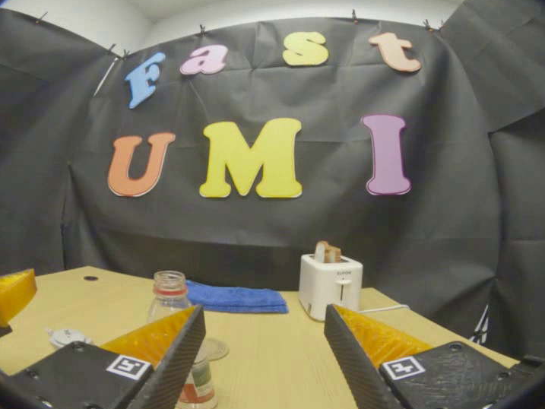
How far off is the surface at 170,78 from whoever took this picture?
96 cm
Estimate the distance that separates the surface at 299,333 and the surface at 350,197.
45 cm
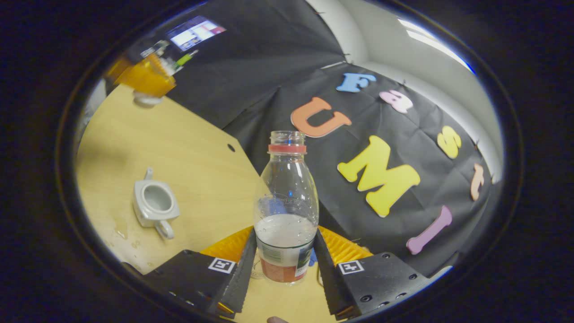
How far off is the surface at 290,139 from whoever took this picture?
11 cm
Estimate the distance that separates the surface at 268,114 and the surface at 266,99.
19 cm
